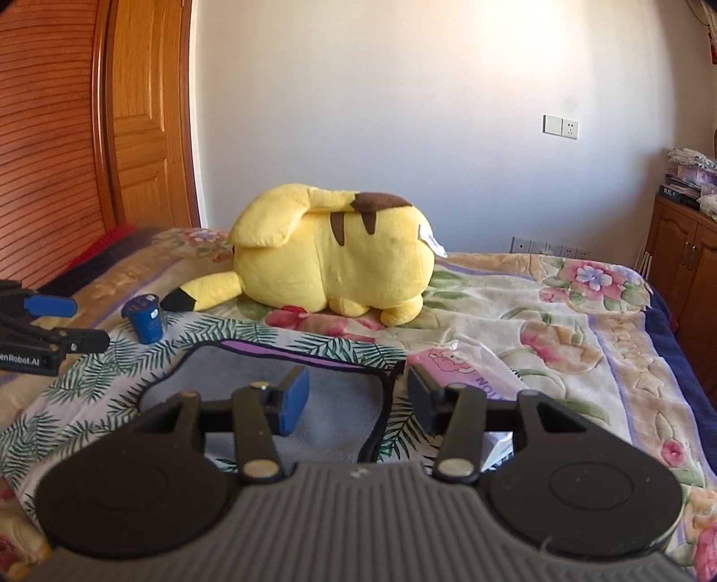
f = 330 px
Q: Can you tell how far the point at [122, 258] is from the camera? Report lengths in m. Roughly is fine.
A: Looks like 0.7 m.
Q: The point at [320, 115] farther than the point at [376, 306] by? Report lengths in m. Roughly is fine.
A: It's 0.8 m deeper.
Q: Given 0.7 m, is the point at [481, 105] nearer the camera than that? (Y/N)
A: N
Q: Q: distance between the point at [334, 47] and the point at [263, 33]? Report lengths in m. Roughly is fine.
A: That's roughly 0.4 m.
